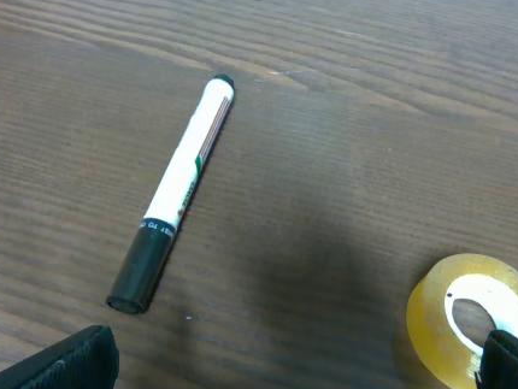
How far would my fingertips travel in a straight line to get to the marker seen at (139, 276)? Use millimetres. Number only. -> 91
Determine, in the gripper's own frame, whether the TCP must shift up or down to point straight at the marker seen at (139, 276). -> down
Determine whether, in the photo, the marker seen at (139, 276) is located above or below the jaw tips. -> above
